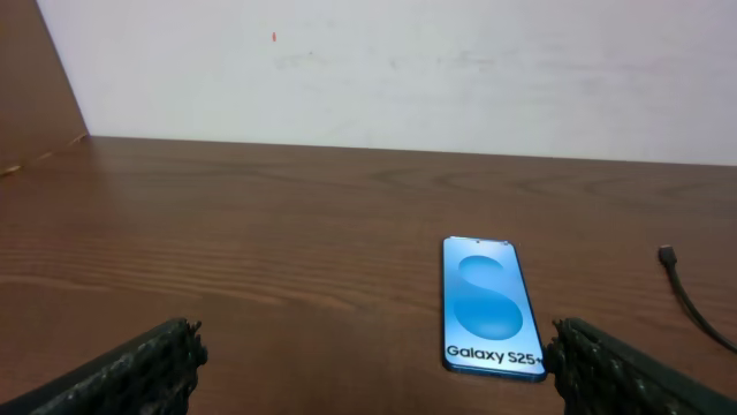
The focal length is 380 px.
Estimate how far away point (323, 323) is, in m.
0.305
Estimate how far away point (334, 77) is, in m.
0.566
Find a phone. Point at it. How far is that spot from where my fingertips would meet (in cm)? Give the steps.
Where the fingertips would meet: pixel (367, 340), depth ≈ 9.5 cm
Phone: pixel (492, 346), depth ≈ 27.8 cm
Ahead = object depth − fingertip depth = 27.8 − 9.5 = 18.3 cm
Right of the fingertips ≈ 9.1 cm
Down from the fingertips ≈ 7.0 cm
Total distance = √(ahead² + right² + down²) = √(18.3² + 9.1² + 7.0²) = 21.6 cm
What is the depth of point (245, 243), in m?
0.394
